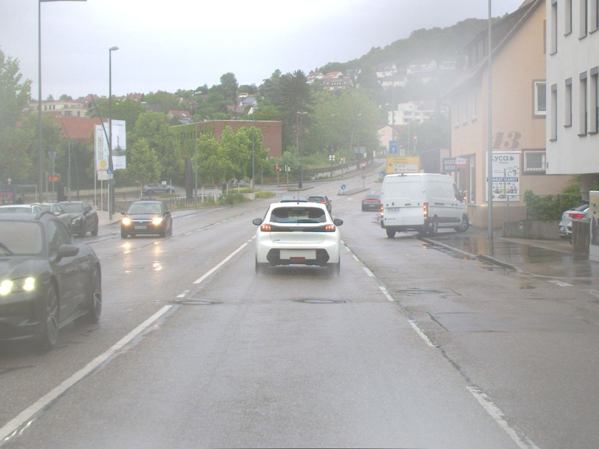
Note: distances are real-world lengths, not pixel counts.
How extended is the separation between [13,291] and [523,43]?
46.9 meters

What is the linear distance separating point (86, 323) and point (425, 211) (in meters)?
35.3

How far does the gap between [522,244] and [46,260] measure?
45926 mm

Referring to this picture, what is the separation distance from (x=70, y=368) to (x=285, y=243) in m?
13.1

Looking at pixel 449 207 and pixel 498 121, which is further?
pixel 498 121

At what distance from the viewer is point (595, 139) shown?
36756mm

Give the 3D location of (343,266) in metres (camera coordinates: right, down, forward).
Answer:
(0.83, 0.79, 24.36)

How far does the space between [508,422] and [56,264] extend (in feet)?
18.4

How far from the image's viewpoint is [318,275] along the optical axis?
24736mm

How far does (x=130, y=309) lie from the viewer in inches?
695

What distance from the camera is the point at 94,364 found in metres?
11.8

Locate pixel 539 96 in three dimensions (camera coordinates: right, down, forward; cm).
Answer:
(1070, -566, 5707)

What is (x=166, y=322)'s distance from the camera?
51.7 feet

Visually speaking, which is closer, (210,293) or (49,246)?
(49,246)

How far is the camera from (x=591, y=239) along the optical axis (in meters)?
32.9

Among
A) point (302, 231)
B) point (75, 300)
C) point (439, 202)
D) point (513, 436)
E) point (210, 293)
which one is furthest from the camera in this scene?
point (439, 202)

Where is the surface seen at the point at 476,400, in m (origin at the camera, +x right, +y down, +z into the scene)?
(1.35, 1.33, 9.79)

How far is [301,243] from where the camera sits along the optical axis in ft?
80.6

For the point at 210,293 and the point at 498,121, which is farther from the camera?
the point at 498,121

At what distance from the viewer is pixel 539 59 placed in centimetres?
5705

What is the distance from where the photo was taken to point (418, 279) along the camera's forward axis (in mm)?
24079

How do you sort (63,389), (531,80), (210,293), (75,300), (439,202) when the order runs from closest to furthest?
(63,389), (75,300), (210,293), (439,202), (531,80)

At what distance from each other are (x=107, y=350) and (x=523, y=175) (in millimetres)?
45856
